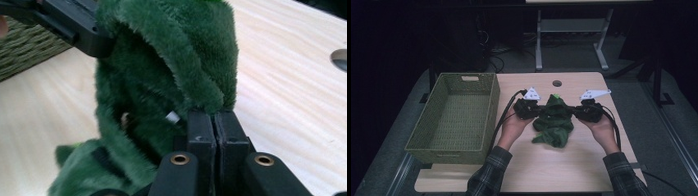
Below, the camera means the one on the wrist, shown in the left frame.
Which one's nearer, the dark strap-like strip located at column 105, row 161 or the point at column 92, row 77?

the dark strap-like strip located at column 105, row 161

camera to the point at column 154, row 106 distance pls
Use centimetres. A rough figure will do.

about 12 centimetres

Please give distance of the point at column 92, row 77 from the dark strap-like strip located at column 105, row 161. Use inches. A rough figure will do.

about 8 inches

